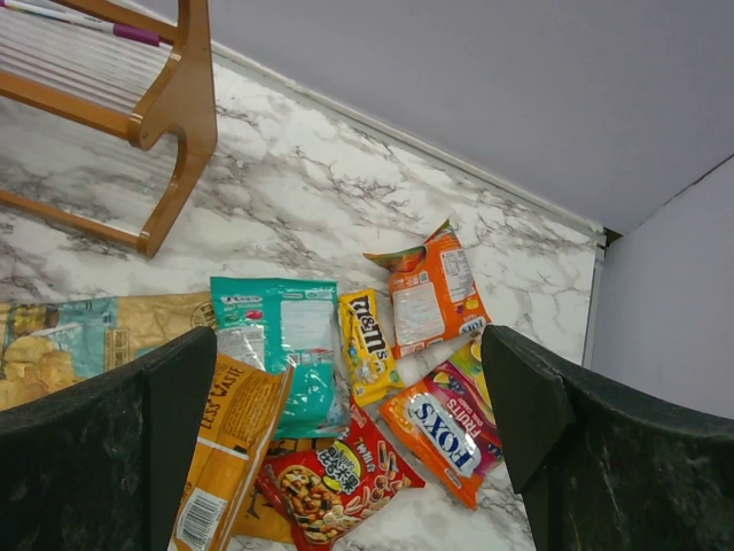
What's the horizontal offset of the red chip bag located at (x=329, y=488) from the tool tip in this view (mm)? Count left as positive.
28
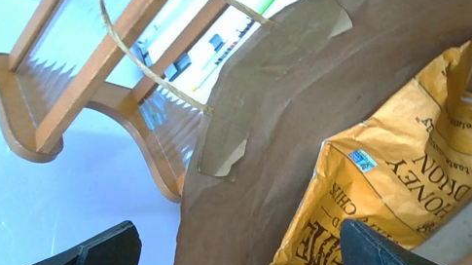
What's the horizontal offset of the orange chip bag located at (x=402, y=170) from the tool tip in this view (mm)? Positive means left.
-138
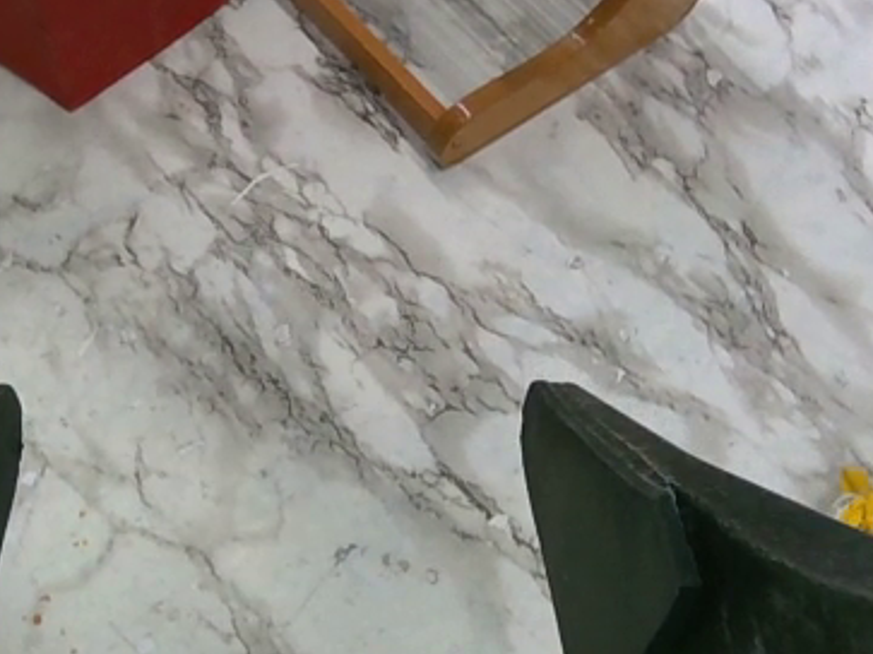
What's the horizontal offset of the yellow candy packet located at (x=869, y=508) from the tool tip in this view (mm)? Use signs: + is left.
-236
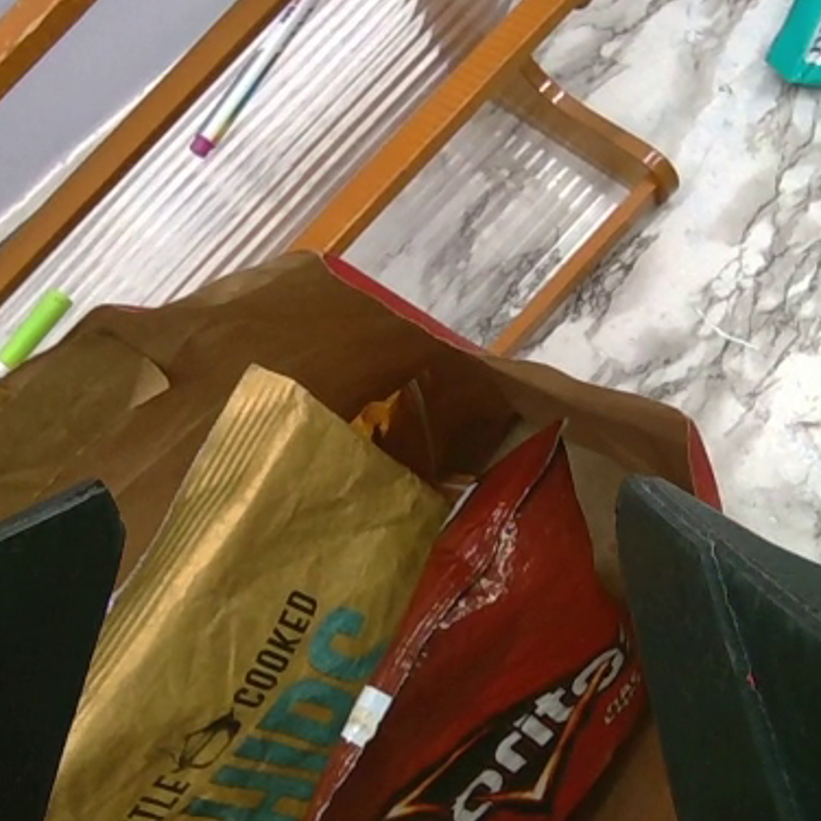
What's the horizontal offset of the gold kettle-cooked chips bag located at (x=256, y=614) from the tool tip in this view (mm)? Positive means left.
37
